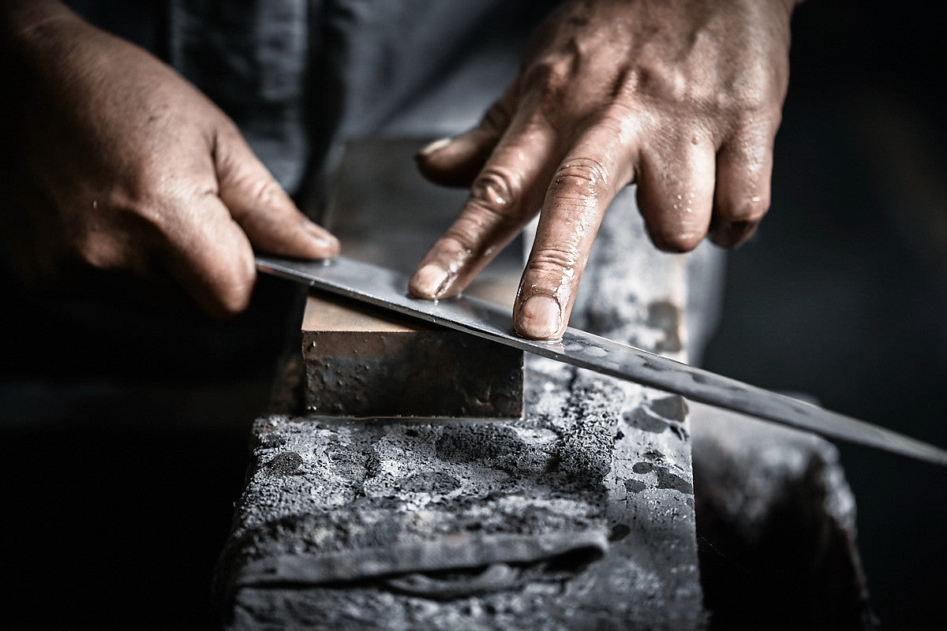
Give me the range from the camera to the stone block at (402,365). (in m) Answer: approx. 0.285 metres
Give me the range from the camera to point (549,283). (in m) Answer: approx. 0.276 metres
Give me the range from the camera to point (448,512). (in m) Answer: approx. 0.246 metres
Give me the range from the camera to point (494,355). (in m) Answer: approx. 0.281 metres
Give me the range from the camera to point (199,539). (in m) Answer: approx. 0.394 metres
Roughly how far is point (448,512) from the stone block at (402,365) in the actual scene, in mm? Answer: approx. 59 millimetres
